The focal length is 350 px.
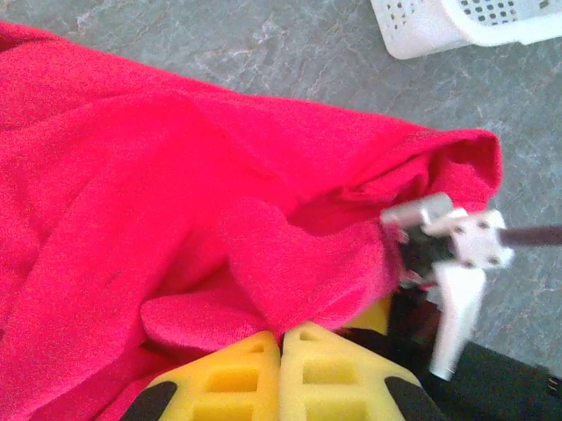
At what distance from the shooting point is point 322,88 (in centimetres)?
30.2

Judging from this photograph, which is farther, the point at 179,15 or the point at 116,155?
the point at 179,15

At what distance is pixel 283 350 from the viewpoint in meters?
0.08

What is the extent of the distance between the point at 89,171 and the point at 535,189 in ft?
1.40

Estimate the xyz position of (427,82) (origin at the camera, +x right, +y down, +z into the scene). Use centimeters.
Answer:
(14.7, -12.6, 33.6)

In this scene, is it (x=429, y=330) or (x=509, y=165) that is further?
(x=509, y=165)

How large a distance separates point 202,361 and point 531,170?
42.1 centimetres

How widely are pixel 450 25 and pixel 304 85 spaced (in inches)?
4.56

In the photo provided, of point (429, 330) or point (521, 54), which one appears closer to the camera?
point (429, 330)

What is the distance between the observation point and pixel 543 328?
0.36 metres

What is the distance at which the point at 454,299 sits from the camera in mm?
148

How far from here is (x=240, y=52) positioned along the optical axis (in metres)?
0.28

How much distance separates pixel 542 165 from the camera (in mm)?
373

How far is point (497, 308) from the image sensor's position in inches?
13.43

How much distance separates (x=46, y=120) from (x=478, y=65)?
15.48 inches

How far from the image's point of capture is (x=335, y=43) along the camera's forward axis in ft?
1.01

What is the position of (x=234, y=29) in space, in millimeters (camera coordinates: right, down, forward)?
(-34, -150, 283)
